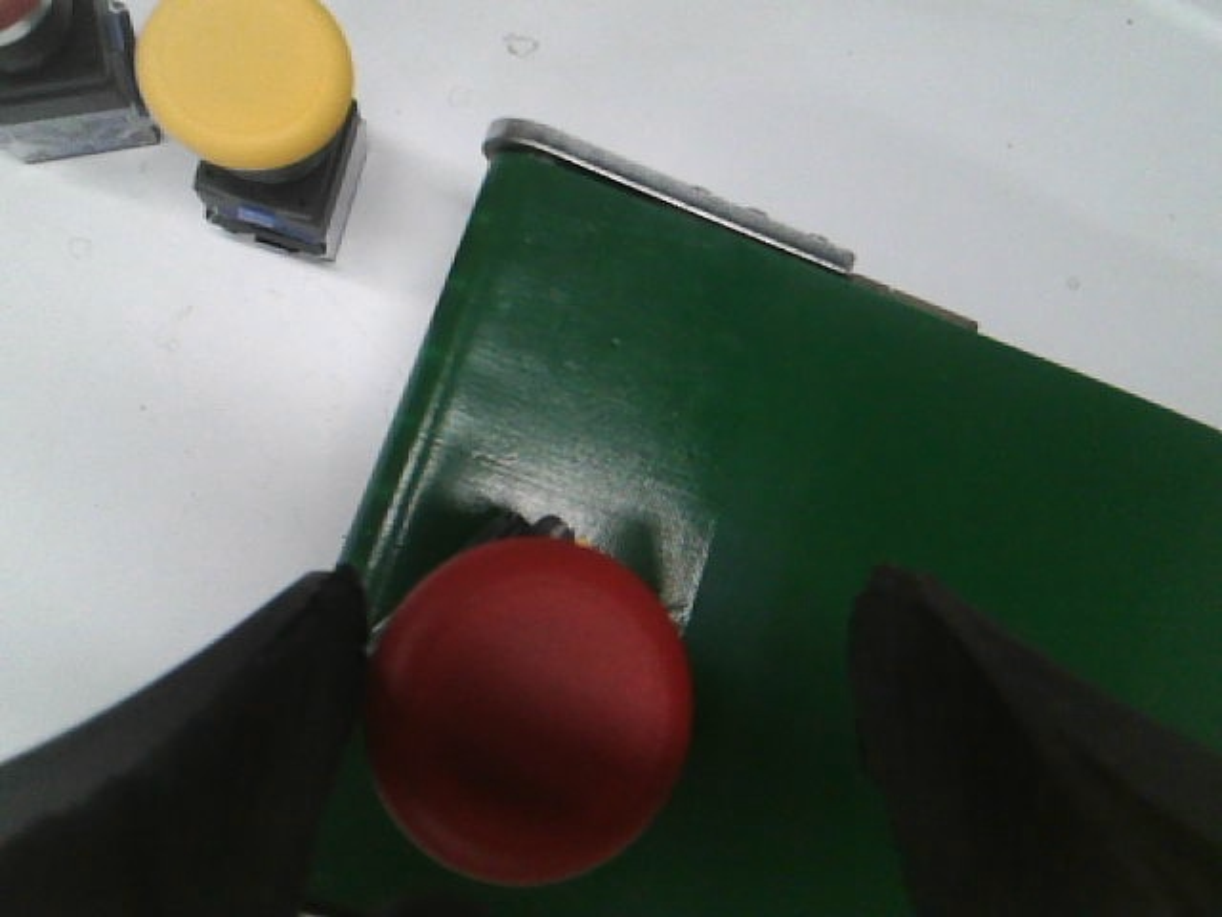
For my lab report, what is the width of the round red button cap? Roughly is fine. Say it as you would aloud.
Four centimetres.
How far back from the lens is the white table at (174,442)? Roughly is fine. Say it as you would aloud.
Twenty-four centimetres.
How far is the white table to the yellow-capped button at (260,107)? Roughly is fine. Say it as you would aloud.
Ten centimetres.
